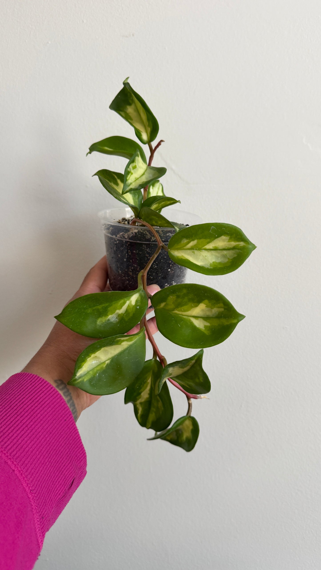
[request] Roughly how far is the surface at column 12, row 38 from the green leaf @ column 194, row 316 in the actual scene?
[reply] 15.5 in
[request] Would you say the clear plastic nursery pot is behind the surface at column 12, row 38, depth-wise, from the camera's view?
[reply] nope
[request] For the surface at column 283, row 352 and the surface at column 113, row 35, how much farther from the camera is the first?
[reply] 3.0 in
[request] What is the distance between the variegated hoya plant @ column 170, row 304 and the clear plastic nursery pot @ column 140, row 249, measured point to point?
[reply] 3.1 in
[request] How far is the surface at column 283, row 352 from the surface at column 73, row 459?
[reply] 11.9 in
